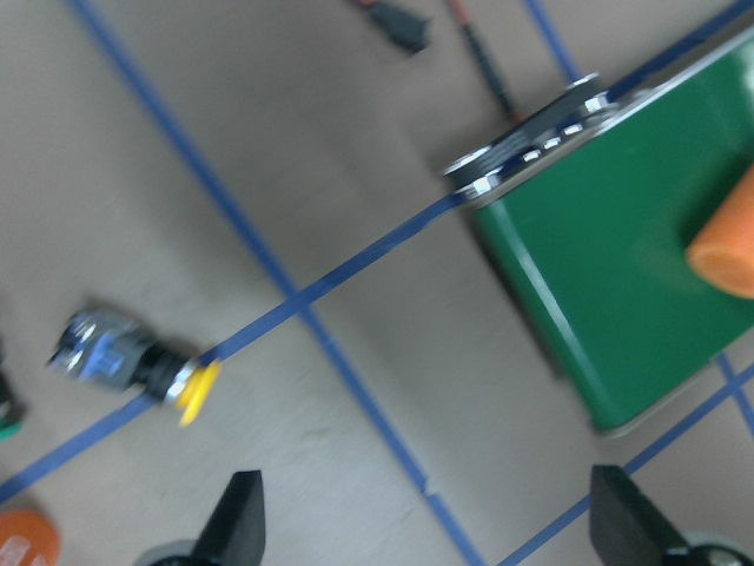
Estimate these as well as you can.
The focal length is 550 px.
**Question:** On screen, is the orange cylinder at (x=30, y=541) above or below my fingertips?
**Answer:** below

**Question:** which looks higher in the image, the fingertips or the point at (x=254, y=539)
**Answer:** the fingertips

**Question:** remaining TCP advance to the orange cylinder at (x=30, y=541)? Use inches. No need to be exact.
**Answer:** about 5 inches

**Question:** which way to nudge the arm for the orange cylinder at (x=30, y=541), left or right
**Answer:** left

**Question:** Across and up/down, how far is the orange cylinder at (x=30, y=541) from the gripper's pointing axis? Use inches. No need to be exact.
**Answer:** left: 8 inches, down: 4 inches

